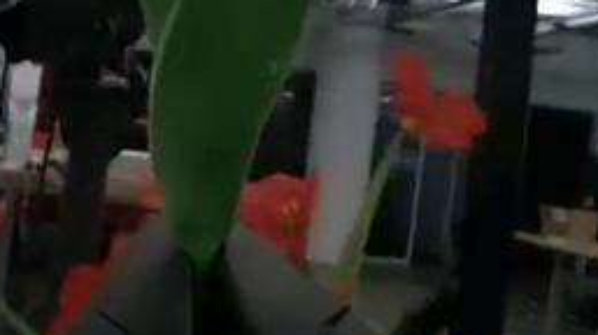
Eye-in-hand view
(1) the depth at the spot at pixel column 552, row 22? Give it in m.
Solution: I'd estimate 5.467 m.
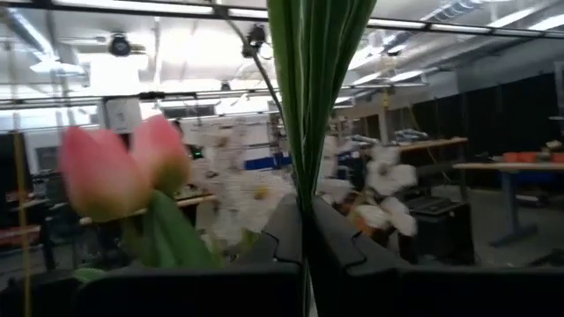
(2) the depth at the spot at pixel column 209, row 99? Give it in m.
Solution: I'd estimate 4.363 m.
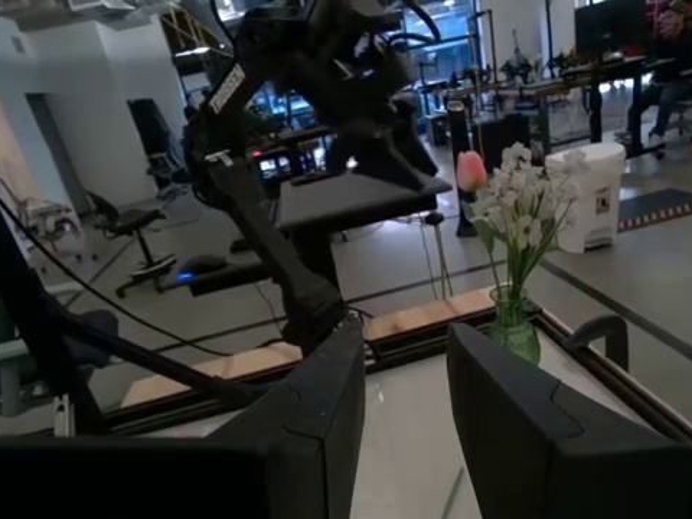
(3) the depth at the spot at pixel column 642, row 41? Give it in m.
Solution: I'd estimate 4.067 m.
